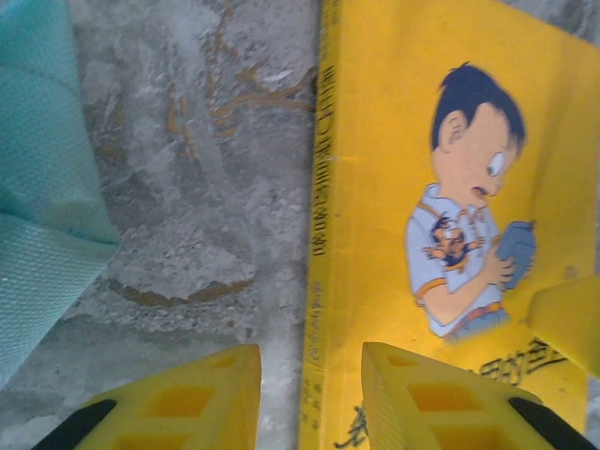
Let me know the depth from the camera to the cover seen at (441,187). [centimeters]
Roughly 12.9 centimeters.
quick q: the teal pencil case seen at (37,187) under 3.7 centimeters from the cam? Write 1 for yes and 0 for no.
0
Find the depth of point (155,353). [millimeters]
Roughly 104 millimeters.
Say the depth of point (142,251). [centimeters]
Roughly 10.1 centimeters.
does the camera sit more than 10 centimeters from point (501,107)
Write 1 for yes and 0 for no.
1
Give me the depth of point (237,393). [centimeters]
Roughly 6.9 centimeters.
